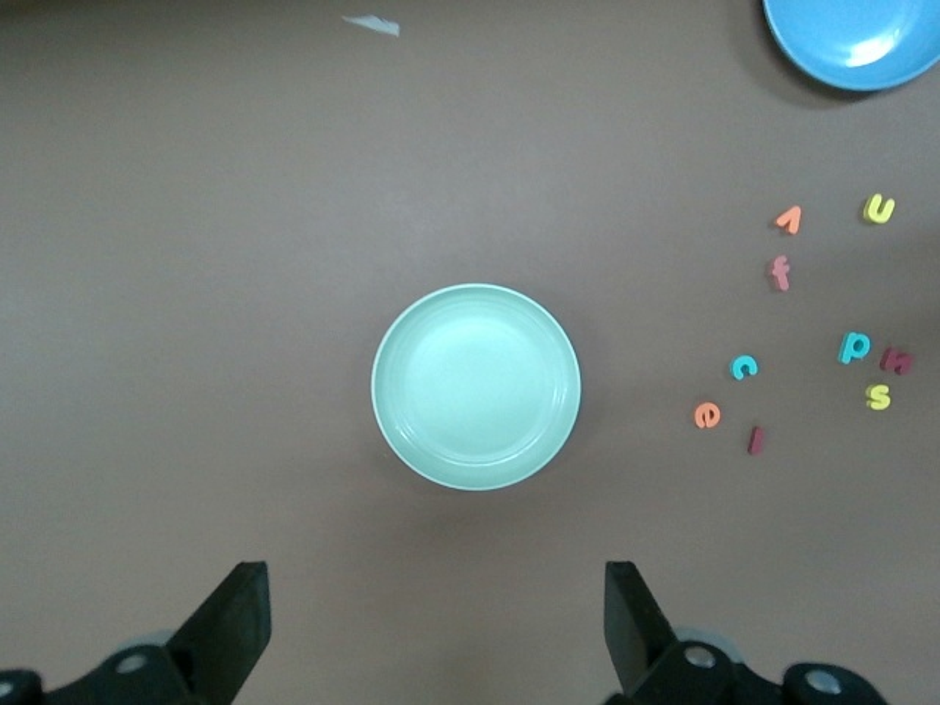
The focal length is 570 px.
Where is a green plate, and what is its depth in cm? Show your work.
Position in the image: (478, 385)
Edges: (370, 387), (580, 387)
Size in the image = 580 - 370 = 210 px
True size: about 19.8 cm
Distance = focal length * true size / size in the image = 570 * 19.8 / 210 = 53.7 cm
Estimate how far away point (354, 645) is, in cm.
58.6
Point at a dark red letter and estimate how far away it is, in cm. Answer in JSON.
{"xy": [896, 360], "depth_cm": 56.2}
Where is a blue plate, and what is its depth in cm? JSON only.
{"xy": [845, 44], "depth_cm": 53.3}
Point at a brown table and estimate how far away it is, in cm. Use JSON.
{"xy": [193, 294], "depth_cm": 54.7}
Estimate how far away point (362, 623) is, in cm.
58.4
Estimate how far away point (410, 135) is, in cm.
53.7
